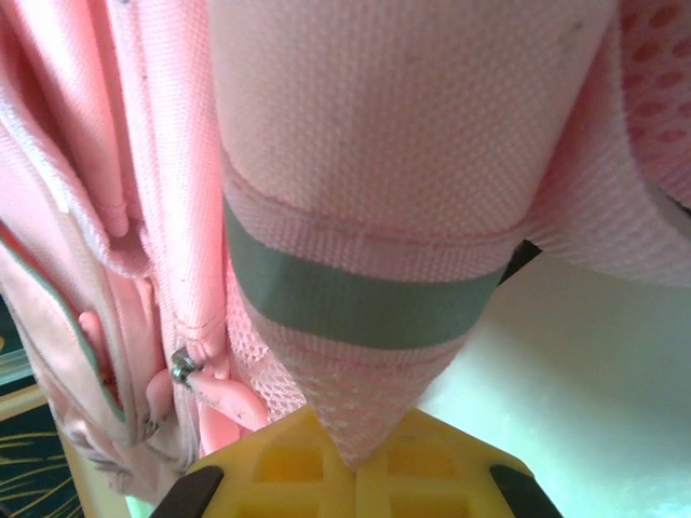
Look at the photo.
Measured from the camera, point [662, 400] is 7.4cm away.
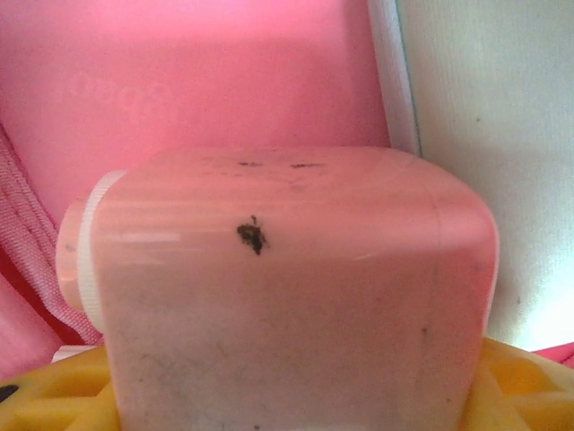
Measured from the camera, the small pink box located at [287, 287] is 4.9cm away.
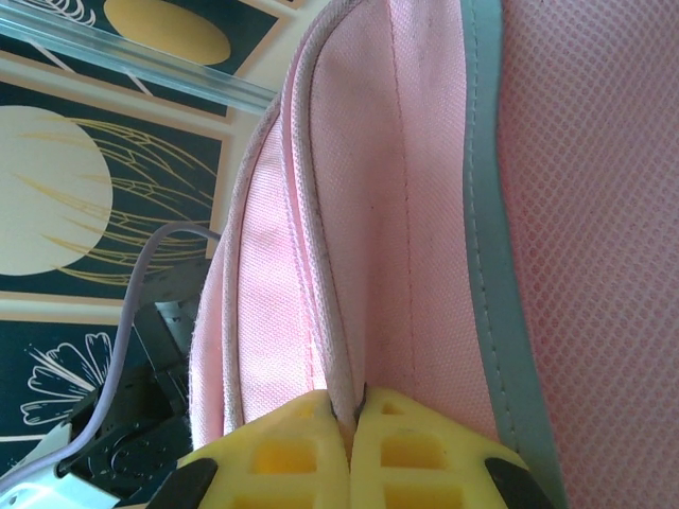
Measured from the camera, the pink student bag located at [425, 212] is 10.4cm away.
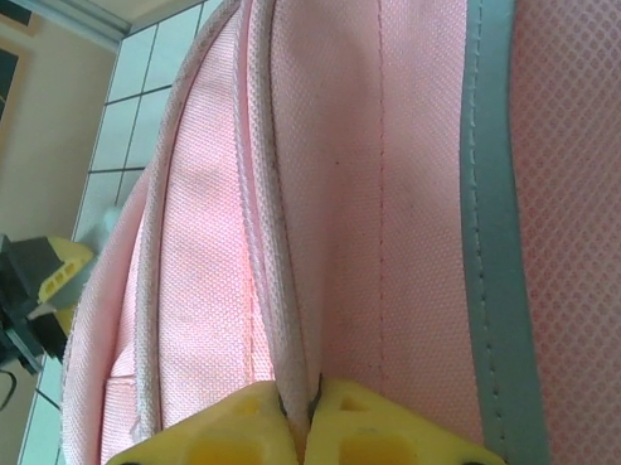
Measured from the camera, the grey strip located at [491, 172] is 9.0cm away.
